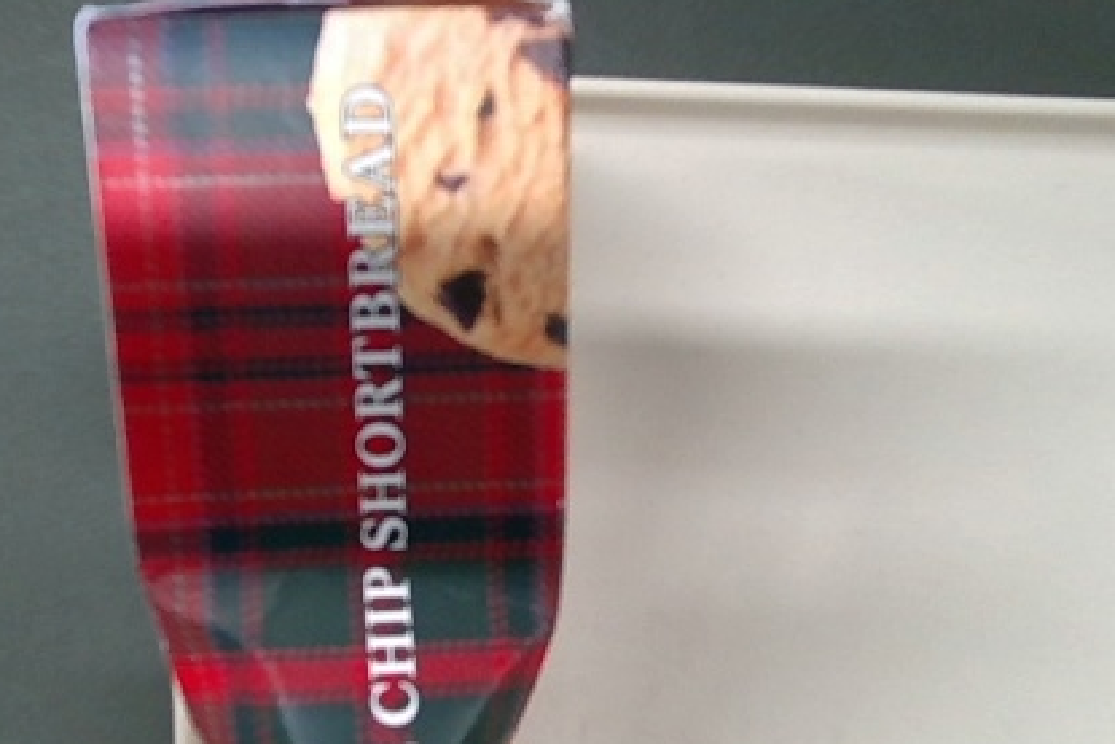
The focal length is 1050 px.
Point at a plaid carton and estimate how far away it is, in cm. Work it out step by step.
Pixel: (353, 412)
Endpoints: (135, 533), (562, 533)
Size in pixels = 562 − 135 = 427 px
True size ≈ 3.6 cm
Distance from the camera = focal length × true size / size in pixels = 1050 × 3.6 / 427 = 8.9 cm
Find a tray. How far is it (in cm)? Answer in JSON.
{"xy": [933, 594], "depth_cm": 23.6}
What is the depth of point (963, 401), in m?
0.229
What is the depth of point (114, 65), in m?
0.080
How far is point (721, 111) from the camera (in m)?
0.216
